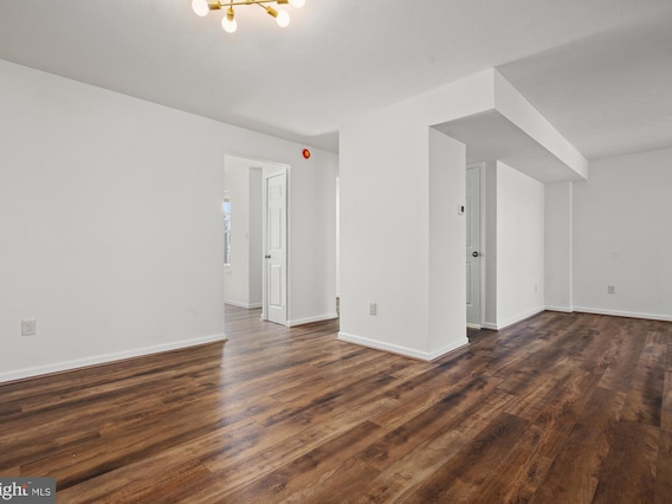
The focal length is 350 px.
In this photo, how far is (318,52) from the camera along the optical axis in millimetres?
2607

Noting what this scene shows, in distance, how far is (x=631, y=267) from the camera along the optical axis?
17.2 ft

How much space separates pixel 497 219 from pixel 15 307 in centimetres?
504

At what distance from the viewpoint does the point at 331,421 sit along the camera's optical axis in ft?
6.97

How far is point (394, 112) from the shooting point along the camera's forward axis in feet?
11.6

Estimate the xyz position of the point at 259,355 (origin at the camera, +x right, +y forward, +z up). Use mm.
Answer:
(-747, 3496, -1022)

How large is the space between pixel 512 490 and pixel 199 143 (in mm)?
4038

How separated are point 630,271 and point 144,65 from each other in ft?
22.3

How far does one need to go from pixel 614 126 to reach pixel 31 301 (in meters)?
6.20

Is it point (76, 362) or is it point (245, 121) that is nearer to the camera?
point (76, 362)

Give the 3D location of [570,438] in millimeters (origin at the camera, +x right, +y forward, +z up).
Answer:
(1312, 1892, -1040)

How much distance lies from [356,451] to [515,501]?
746mm

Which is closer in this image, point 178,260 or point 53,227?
point 53,227

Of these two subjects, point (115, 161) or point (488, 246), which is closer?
point (115, 161)

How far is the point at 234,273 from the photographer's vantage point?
673 cm

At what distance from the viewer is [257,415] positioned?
2222 millimetres

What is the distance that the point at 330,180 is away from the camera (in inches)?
210

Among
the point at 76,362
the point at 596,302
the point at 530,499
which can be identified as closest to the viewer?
the point at 530,499

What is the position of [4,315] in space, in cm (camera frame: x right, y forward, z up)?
(-260, 288, -50)

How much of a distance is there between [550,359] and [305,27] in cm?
351

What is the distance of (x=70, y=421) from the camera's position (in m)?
2.21

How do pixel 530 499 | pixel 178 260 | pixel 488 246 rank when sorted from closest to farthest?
pixel 530 499, pixel 178 260, pixel 488 246

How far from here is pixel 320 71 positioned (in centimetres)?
290
